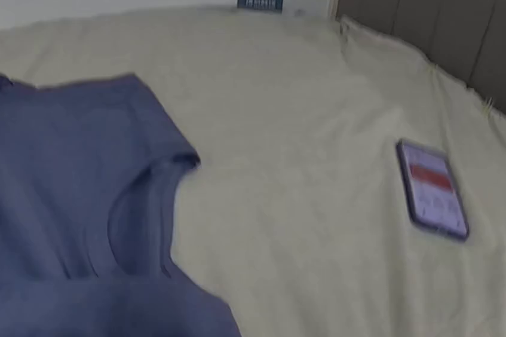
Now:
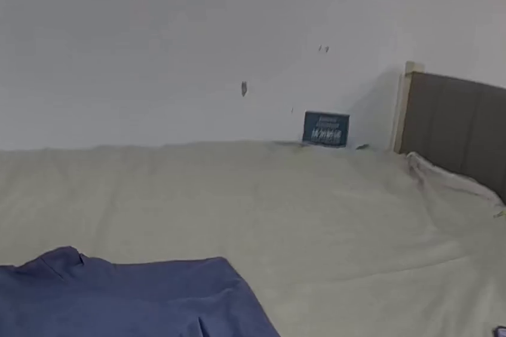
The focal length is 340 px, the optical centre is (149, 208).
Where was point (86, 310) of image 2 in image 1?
[14, 116]
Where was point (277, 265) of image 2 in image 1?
[181, 81]
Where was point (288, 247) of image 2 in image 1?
[195, 70]
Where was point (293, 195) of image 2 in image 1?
[211, 39]
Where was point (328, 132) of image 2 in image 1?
[263, 0]
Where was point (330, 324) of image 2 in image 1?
[221, 115]
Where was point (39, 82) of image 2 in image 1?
out of view
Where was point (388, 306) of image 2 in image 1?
[281, 108]
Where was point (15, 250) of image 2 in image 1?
out of view
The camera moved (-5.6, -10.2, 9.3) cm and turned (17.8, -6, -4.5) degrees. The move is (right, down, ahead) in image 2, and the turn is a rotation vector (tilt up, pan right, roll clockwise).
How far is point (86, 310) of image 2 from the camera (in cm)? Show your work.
In image 1: (14, 116)
Lens distortion: too large to triangulate
Depth ≈ 33.5 cm
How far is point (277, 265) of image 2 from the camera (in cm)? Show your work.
In image 1: (181, 81)
Lens distortion: too large to triangulate
Depth ≈ 41.6 cm
